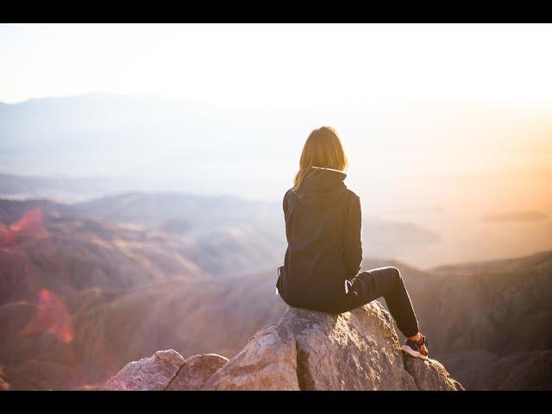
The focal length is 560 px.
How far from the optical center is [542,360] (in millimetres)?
14805

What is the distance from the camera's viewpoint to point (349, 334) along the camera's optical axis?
14.7 ft

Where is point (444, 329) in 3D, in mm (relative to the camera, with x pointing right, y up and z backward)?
(7372, -5336, -24578)

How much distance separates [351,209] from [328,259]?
394 mm

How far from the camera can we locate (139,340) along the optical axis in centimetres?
3019

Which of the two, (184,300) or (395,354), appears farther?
(184,300)

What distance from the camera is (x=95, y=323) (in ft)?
100.0

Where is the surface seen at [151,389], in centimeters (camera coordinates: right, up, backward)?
(-112, -164, -506)

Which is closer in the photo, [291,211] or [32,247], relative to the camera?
[291,211]

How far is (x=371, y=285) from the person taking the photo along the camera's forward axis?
14.2 feet

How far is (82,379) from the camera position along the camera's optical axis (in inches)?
1055

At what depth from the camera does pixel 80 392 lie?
11.9 feet

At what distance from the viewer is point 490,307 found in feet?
77.7

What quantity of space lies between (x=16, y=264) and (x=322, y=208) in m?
42.8

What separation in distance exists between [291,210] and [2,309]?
30.3 meters

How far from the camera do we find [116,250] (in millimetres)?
50375

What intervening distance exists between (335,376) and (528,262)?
22.4m

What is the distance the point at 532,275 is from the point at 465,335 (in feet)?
12.2

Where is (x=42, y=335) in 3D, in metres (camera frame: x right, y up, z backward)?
(-12.33, -6.81, -29.70)

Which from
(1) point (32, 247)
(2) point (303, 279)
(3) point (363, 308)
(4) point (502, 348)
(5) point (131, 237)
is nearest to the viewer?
(2) point (303, 279)

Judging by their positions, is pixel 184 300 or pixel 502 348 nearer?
pixel 502 348

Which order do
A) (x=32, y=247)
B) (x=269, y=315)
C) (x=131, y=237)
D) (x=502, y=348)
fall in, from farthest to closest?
1. (x=131, y=237)
2. (x=32, y=247)
3. (x=269, y=315)
4. (x=502, y=348)

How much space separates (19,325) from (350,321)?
95.0ft
